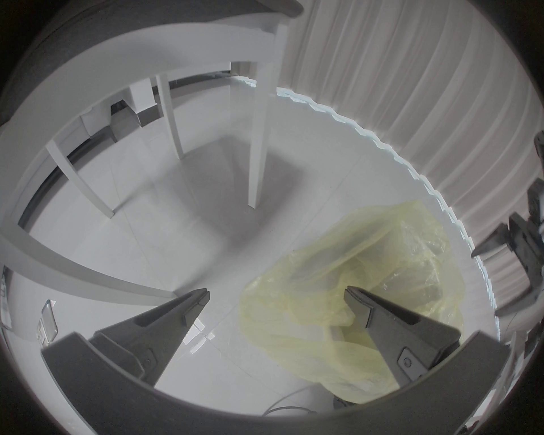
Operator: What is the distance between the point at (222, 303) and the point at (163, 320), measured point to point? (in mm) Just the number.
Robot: 292
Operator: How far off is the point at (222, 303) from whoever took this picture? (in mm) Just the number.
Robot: 293
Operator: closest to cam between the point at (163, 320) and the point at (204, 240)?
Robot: point at (163, 320)
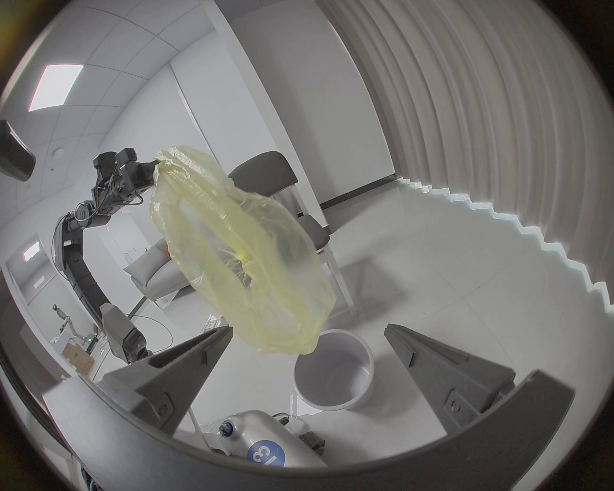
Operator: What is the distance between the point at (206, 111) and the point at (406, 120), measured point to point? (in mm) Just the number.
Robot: 2224
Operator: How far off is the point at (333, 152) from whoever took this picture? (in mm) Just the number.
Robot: 1793
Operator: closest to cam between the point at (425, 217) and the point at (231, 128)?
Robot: point at (425, 217)
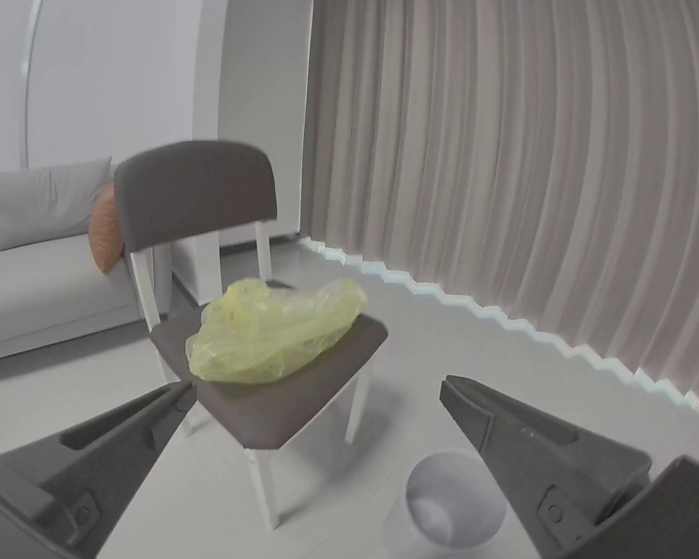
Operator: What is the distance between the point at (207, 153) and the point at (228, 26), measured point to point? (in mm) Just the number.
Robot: 1727
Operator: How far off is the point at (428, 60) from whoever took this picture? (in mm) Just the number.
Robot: 1305
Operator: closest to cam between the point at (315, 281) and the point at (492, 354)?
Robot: point at (492, 354)
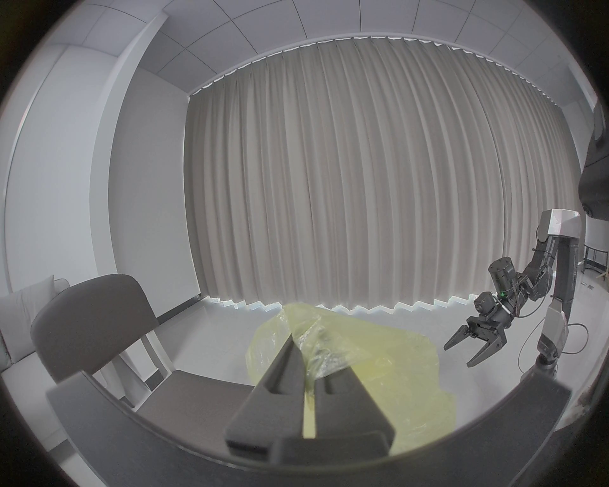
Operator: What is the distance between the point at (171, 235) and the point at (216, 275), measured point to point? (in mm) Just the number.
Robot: 703
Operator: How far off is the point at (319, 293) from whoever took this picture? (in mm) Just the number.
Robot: 1528
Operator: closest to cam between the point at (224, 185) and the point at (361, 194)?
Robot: point at (361, 194)
